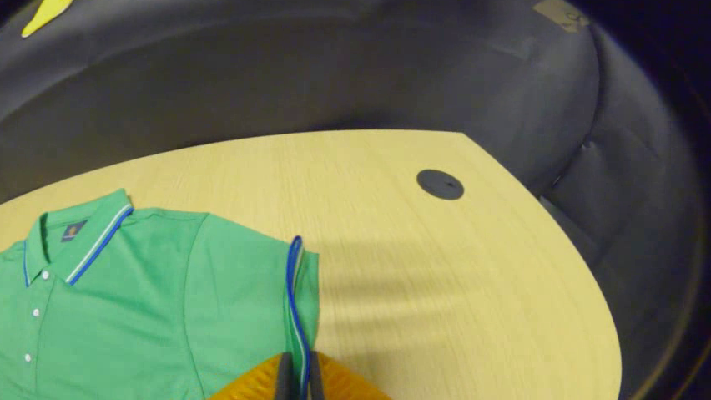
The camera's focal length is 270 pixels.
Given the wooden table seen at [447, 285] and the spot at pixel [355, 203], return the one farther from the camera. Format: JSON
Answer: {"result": "spot at pixel [355, 203]"}
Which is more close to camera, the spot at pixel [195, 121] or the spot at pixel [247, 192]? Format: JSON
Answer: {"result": "spot at pixel [247, 192]"}
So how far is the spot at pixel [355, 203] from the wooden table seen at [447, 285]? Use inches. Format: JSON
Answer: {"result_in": 4.5}
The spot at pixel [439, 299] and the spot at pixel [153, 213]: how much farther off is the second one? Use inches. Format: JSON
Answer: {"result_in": 1.3}
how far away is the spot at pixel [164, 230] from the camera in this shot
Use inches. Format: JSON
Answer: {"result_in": 7.5}
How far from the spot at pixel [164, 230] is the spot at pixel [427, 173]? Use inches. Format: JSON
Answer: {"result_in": 11.1}
